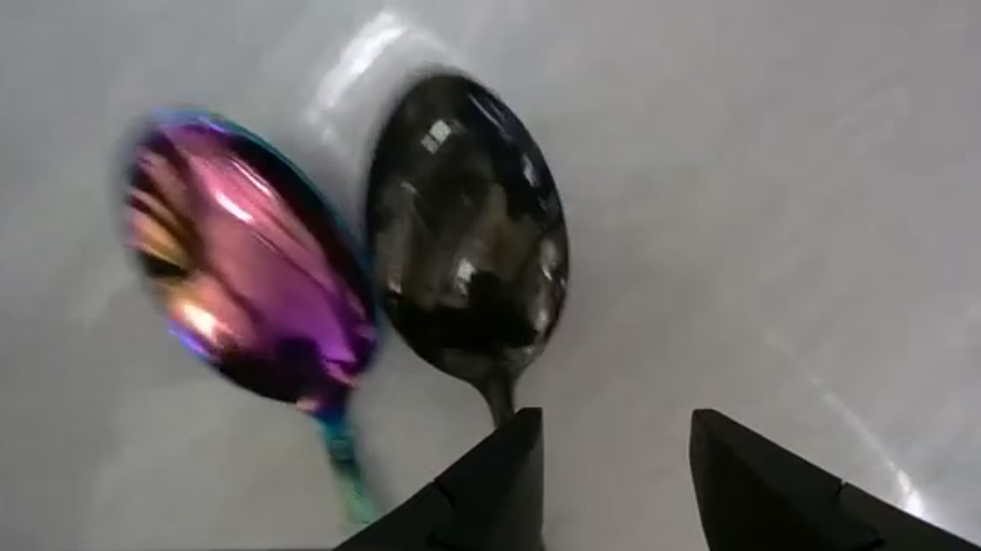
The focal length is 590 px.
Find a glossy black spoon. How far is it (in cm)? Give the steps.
Position in the image: (468, 230)
Endpoints: (466, 80), (466, 380)
Size in the image = 380 − 80 = 300 px
Actual size ≈ 7.5 cm
Depth = focal length × actual size ÷ size in the image = 590 × 7.5 ÷ 300 = 14.8 cm
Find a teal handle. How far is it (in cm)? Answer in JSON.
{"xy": [343, 462], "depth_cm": 16.8}
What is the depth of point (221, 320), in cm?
14.4
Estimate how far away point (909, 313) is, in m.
0.21
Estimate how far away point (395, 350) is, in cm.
16.5
